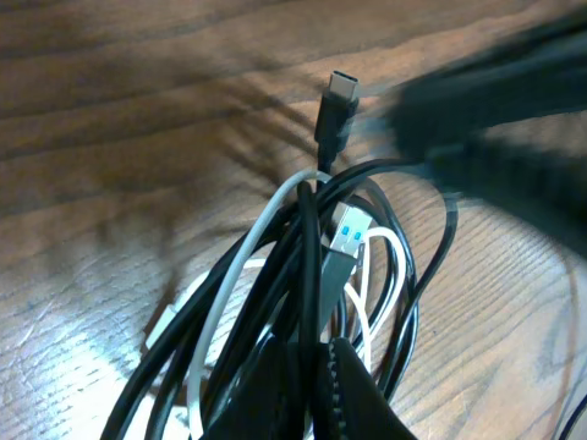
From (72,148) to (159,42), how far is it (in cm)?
4.9

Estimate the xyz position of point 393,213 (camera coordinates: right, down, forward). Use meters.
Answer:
(0.049, -0.003, 0.193)

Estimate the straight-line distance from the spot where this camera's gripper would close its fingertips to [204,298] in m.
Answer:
0.06

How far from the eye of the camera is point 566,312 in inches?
10.70

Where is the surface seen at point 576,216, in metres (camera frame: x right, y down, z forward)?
(0.055, -0.001, 0.074)

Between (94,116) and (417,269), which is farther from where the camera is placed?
(417,269)

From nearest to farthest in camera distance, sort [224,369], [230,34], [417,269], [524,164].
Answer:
[524,164] < [224,369] < [230,34] < [417,269]

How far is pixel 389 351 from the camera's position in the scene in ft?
0.67

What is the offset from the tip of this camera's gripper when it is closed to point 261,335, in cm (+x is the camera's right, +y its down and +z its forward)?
(-1.3, 0.3, 3.4)

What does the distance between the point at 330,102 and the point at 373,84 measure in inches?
1.22

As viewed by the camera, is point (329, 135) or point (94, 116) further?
point (329, 135)

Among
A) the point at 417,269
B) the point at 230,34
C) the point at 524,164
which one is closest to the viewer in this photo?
the point at 524,164

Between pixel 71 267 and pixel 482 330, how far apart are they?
22.0 centimetres

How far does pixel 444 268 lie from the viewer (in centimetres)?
21.6

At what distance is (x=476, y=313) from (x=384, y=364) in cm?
7.1

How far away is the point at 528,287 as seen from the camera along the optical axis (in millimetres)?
251

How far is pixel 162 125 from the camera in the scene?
0.488ft

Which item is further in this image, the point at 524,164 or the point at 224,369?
the point at 224,369

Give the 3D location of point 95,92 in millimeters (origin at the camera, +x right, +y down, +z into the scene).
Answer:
(-68, -44, 139)

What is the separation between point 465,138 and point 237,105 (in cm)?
10.0

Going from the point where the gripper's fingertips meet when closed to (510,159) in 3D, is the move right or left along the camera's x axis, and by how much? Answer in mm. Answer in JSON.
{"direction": "right", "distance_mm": 45}

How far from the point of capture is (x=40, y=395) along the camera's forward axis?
0.459 feet

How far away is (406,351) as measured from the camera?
0.664ft

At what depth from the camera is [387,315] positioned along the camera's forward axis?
0.20 m

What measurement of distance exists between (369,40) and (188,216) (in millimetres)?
115

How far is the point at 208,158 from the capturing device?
15.7 cm

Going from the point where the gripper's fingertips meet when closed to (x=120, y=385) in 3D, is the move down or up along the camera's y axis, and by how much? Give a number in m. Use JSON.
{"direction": "down", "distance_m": 0.028}
